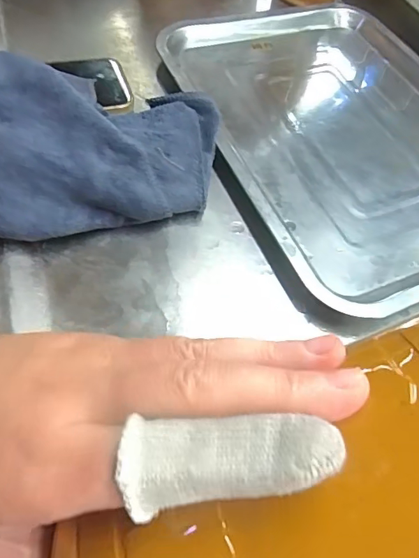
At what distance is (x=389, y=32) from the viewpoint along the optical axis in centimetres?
49.7

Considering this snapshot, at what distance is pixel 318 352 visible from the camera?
0.521 ft

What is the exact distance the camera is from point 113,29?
0.477m

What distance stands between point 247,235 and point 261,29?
0.275m

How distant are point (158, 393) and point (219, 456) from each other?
0.086 ft

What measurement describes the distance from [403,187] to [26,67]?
32.4cm

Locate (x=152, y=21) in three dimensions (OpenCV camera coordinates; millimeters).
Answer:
(-64, -294, 507)

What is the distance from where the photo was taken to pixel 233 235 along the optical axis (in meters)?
0.346

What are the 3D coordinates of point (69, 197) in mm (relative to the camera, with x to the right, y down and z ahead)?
(-93, -57, 316)

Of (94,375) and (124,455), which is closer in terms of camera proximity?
(124,455)

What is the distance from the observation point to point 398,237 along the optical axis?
361 mm

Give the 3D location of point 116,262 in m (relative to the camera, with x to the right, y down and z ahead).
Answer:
(-0.063, -0.013, 0.325)

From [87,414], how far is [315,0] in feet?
1.813

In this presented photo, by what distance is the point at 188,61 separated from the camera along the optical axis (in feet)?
1.463

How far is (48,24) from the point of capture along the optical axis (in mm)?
481

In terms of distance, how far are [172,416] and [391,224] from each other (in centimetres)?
28.8

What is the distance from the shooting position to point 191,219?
0.349m

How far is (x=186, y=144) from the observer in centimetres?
34.6

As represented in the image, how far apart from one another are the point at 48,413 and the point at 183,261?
194 millimetres
